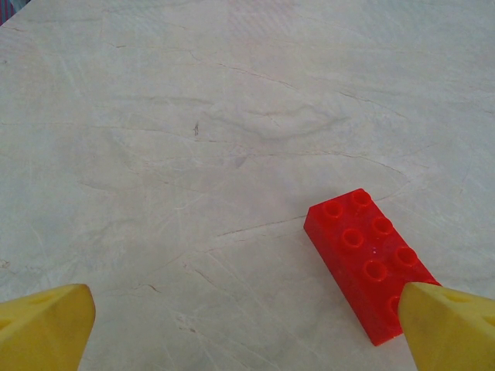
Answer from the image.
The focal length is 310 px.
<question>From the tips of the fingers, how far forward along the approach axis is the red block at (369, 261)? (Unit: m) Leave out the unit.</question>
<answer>0.032</answer>
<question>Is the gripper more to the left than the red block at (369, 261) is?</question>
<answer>yes</answer>
